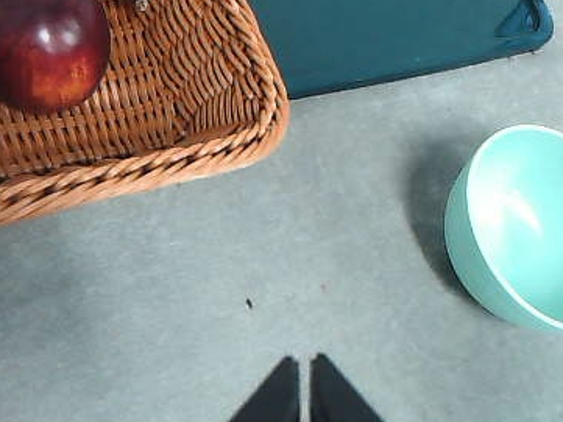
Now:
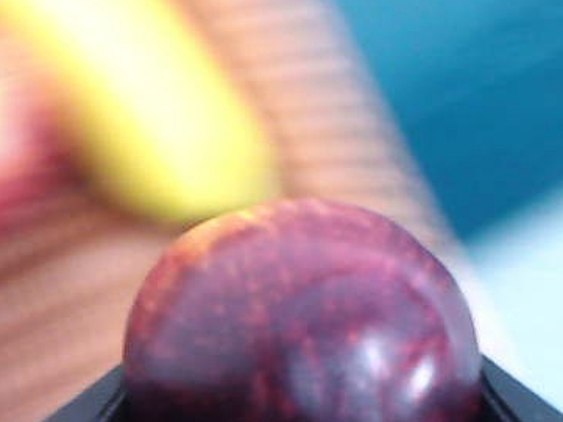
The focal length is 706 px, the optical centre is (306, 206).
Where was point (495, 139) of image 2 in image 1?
[330, 29]
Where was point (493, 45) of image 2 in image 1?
out of view
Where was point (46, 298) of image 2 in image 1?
out of view
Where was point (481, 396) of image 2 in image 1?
on the gripper
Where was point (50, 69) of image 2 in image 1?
out of view
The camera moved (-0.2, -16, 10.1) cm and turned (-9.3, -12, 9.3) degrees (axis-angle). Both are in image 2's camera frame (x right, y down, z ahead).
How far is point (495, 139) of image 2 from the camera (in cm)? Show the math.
In image 1: (330, 29)
Lens distortion: small
Corrected for the turn = (330, 29) rotated by (9.3, 12, -9.3) degrees = (445, -120)
Shift in y = -120 - 139 = -259 px
Pixels from centre = -120 - 206 = -326 px
Depth = (focal length * move down - pixels from centre * move ahead) / shift = (706 * (-16) - (-326) * 10.1) / (-259) = (-11296 - (-3292.6)) / (-259) = -8003.4 / (-259) = 30.9 cm
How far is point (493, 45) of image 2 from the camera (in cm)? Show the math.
In image 1: out of view, so can't triangulate
Depth ~ 32.0 cm
